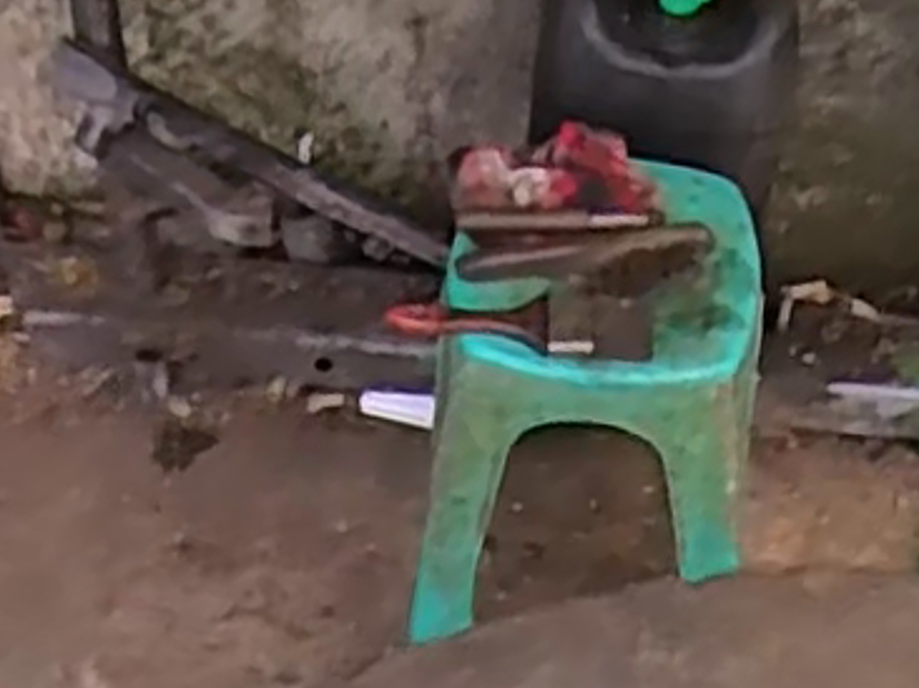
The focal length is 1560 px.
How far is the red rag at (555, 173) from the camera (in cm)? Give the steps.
Opposite edges: (450, 185), (653, 186)
Physical span ≈ 16.6 cm
Apparent span = √((653 - 450)² + (186 - 185)²) = 203 px
Distance = focal length × physical span / apparent span = 1560 × 16.6 / 203 = 127.6 cm
